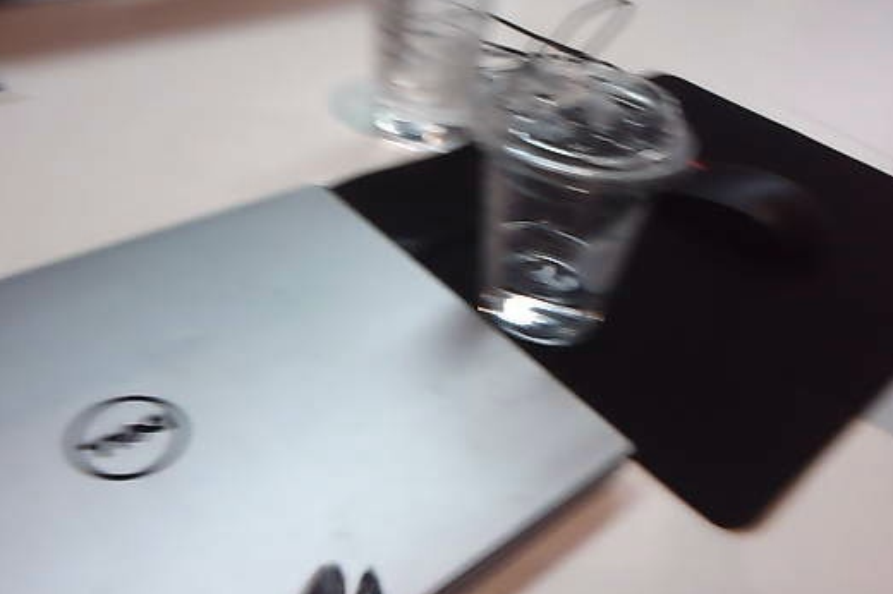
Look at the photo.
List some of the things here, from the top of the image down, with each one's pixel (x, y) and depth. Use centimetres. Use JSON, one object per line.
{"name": "clear plastic cup", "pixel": [576, 153], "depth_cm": 30.9}
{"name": "black computer mouse", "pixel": [763, 212], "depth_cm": 45.5}

